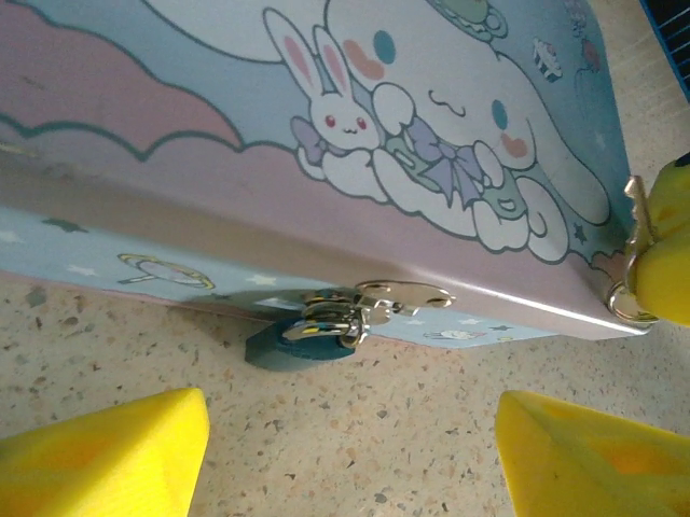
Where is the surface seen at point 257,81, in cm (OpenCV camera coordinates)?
(-1.4, -2.9, 6.8)

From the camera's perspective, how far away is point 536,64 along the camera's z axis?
0.116 metres

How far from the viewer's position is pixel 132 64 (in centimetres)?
5.8

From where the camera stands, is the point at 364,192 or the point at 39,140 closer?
the point at 39,140

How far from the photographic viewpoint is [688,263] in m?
0.086

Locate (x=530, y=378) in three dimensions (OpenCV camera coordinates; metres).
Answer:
(0.088, 0.057, 0.196)

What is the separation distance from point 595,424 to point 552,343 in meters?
0.155

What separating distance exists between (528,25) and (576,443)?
11.1 centimetres

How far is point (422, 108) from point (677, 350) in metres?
0.311

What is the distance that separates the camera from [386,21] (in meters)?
0.087

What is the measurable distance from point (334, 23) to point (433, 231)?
44 millimetres

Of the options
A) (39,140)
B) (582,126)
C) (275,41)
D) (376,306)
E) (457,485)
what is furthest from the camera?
(457,485)

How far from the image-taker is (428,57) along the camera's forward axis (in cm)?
9.2

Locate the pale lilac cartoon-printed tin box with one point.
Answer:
(216, 151)

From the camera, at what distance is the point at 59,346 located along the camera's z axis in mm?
103

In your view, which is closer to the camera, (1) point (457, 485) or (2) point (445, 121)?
(2) point (445, 121)

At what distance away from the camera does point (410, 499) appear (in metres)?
0.144

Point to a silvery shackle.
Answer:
(298,345)

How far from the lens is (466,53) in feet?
0.327
